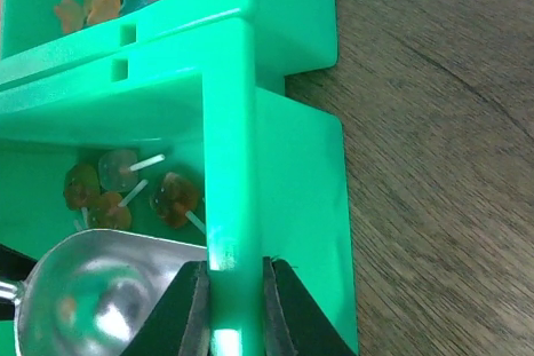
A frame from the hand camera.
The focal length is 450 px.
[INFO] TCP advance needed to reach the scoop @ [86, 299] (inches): 2
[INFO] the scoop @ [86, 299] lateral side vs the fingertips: left
